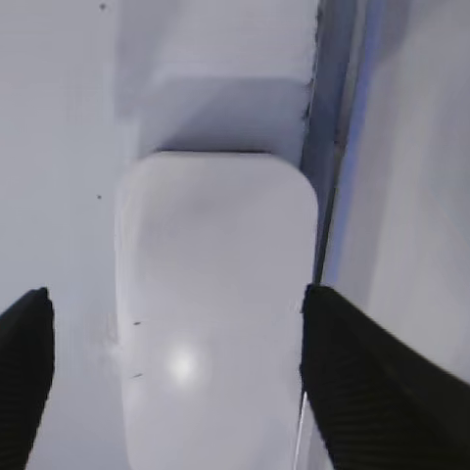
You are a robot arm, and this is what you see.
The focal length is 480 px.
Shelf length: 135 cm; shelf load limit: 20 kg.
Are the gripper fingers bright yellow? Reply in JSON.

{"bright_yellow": false, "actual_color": "black"}

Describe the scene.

A pale, smooth piece with rounded corners sits against a whitish surface, with a bright glare spot on it. A dark vertical gap with a bluish edge runs down to its right. Black gripper fingers reach in from the left and right edges.

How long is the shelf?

The shelf is 135 cm long.

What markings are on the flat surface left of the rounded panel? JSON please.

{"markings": "a few small dark specks"}

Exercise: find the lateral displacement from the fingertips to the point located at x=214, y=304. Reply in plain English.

Best guess: 14mm right.

